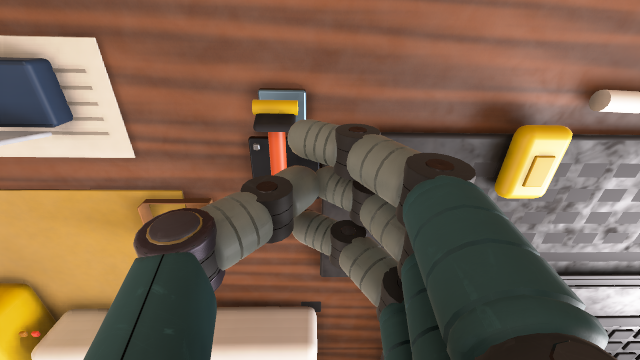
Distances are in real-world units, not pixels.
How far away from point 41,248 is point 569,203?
3.722 feet

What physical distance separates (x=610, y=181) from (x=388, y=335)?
2.202 feet

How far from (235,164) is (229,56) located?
0.628ft

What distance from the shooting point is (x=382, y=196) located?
13.3 centimetres

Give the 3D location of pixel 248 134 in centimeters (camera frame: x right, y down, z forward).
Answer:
(-13.0, -8.3, 49.7)

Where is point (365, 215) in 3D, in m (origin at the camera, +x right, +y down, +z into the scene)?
(0.027, 0.021, 0.163)

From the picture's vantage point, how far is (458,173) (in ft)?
0.357

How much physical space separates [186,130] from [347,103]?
0.292 metres

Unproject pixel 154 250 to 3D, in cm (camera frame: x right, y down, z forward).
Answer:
(-6.9, 2.9, 11.4)

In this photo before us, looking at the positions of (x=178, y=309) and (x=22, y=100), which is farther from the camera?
(x=22, y=100)

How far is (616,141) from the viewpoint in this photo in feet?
1.612

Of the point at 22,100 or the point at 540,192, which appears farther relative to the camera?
the point at 540,192

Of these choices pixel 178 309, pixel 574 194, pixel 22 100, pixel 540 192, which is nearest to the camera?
pixel 178 309

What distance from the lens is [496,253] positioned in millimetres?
69

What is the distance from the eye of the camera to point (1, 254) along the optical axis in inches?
24.08

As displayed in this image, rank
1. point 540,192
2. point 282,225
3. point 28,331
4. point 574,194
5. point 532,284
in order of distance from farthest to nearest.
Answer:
1. point 28,331
2. point 574,194
3. point 540,192
4. point 282,225
5. point 532,284

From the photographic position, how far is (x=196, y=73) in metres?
0.445

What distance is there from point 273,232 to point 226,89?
1.218ft

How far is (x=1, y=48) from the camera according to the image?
16.38 inches

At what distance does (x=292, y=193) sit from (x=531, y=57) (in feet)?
1.652

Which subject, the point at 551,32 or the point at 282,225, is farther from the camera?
the point at 551,32

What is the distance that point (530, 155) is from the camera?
0.456m

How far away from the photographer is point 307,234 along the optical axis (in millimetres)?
199
